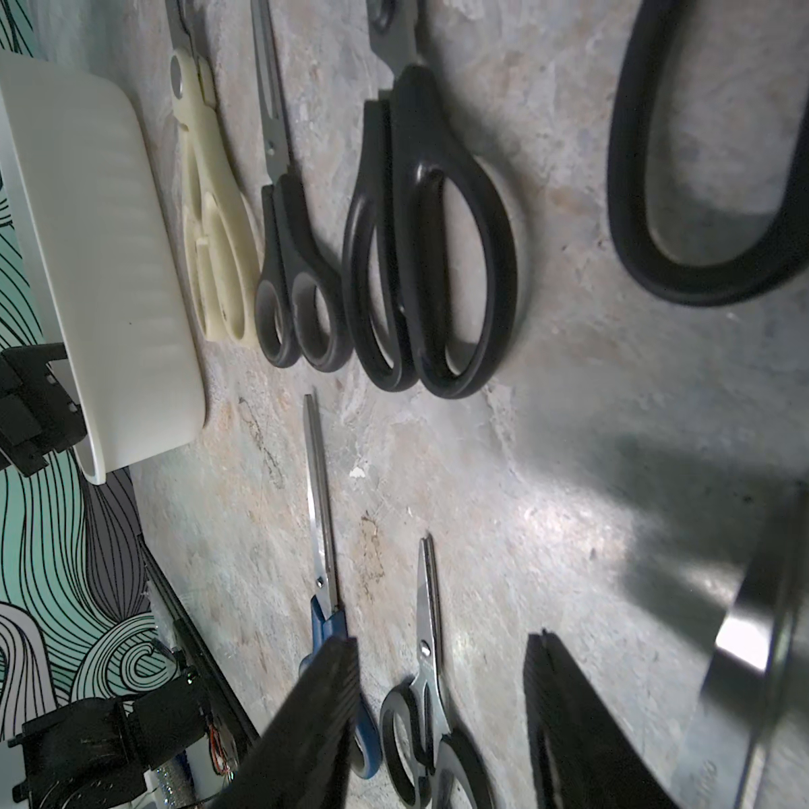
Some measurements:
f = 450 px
range to the small black scissors seen at (414, 153) from gripper tips: 10 centimetres
tool tip to the blue-handled scissors seen at (328, 613) along axis: 8 centimetres
the blue-handled scissors seen at (328, 613) horizontal side vs hand: left
